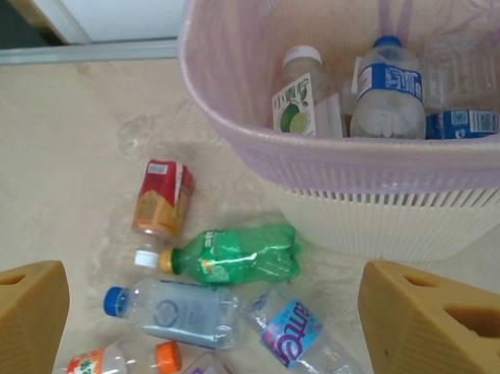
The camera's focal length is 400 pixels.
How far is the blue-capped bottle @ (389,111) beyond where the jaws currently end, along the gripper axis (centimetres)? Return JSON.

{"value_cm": 24.1}

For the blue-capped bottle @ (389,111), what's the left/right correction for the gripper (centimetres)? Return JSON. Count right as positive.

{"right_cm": 14.7}

